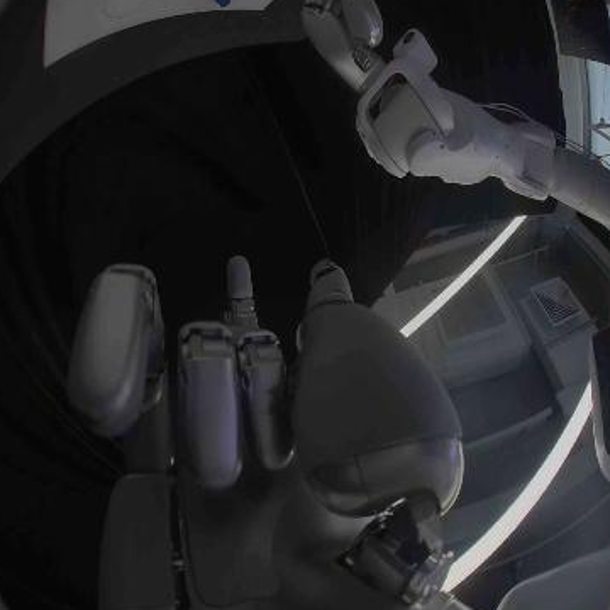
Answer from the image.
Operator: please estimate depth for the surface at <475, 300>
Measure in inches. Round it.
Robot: The depth is 85 inches.
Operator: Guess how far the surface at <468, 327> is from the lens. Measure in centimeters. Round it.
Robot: Roughly 209 centimeters from the viewpoint.
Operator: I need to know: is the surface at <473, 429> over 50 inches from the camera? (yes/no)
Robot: yes
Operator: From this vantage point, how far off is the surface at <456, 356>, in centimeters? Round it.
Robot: 205 centimeters or so.
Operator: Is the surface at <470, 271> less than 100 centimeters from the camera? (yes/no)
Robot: no
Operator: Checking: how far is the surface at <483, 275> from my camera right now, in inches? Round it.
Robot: Roughly 89 inches from the viewpoint.
